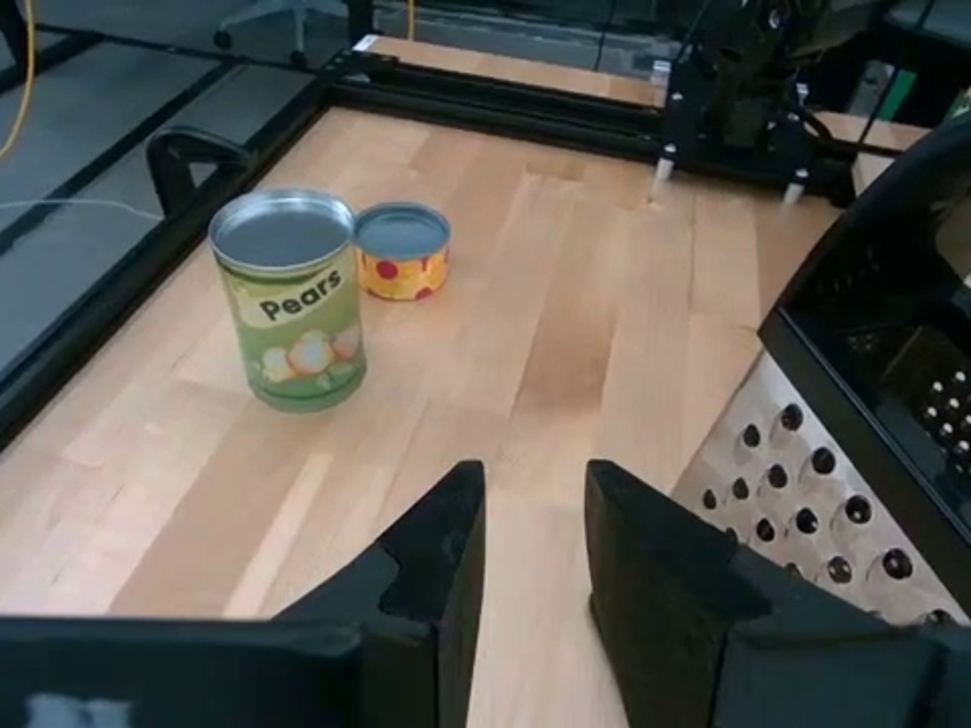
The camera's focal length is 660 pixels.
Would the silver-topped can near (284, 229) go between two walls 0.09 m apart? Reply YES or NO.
YES
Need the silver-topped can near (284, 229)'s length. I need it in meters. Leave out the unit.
0.112
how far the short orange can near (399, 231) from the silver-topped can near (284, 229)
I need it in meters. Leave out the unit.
0.121
